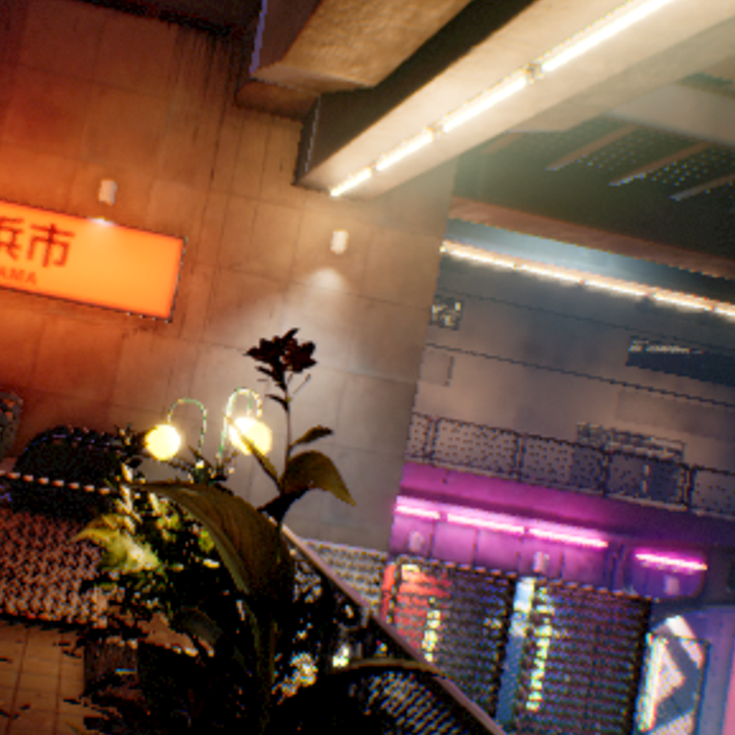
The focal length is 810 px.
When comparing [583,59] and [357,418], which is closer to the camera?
[583,59]

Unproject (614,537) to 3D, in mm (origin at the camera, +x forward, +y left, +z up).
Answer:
(23385, -6121, -4343)

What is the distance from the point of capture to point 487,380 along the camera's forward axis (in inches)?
1786

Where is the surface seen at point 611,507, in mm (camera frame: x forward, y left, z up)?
(23594, -6133, -3590)

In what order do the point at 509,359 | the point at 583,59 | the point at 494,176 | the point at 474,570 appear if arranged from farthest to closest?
the point at 509,359 → the point at 494,176 → the point at 583,59 → the point at 474,570

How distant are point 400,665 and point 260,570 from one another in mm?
555

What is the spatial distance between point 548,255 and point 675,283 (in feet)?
15.1

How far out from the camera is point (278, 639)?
2.94m

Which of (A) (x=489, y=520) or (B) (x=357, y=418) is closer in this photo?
(B) (x=357, y=418)

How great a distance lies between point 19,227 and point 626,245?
1627 cm

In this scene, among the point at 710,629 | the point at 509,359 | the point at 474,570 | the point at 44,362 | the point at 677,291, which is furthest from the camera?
the point at 509,359

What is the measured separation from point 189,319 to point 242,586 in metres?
13.2

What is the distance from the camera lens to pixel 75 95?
47.7 feet

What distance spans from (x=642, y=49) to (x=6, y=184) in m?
11.0

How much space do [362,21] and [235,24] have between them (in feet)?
22.8

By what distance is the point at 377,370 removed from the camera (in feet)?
55.0

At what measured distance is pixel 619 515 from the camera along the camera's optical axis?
23.7 metres

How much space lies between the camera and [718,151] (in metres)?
20.4

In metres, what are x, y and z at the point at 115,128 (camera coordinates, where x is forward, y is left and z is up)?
(14.82, 4.85, 4.63)

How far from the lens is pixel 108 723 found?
1.91m

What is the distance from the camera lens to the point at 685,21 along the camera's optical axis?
7.75 m

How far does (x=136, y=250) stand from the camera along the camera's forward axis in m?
14.9

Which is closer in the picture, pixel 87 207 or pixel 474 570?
pixel 474 570
